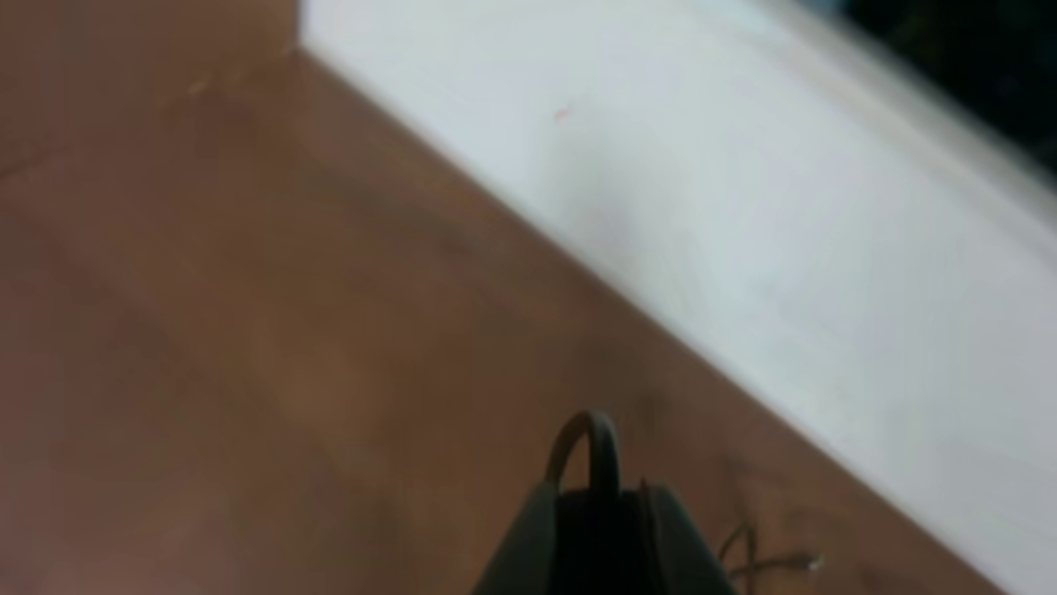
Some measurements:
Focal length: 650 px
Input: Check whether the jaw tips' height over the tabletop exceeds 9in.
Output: yes
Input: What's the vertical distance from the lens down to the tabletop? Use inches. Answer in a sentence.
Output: The lens's height over the tabletop is 24.0in.
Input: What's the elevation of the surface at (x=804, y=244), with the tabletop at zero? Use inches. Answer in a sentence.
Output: Relative to the tabletop, the height of the surface at (x=804, y=244) is 9.8in.
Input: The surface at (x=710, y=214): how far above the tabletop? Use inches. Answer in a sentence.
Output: Measured up from the tabletop, the surface at (x=710, y=214) is at 8.3in.
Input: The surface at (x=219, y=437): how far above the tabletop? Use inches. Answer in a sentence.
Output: The surface at (x=219, y=437) is 0.0in above the tabletop.
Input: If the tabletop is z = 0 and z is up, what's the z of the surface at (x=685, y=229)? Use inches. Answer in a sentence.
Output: The surface at (x=685, y=229) is 7.0in above the tabletop.
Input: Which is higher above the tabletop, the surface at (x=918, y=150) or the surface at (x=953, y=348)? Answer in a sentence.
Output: The one that's higher is the surface at (x=918, y=150).
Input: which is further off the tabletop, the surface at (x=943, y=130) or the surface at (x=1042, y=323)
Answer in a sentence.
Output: Of the surface at (x=943, y=130) and the surface at (x=1042, y=323), the surface at (x=943, y=130) is higher.
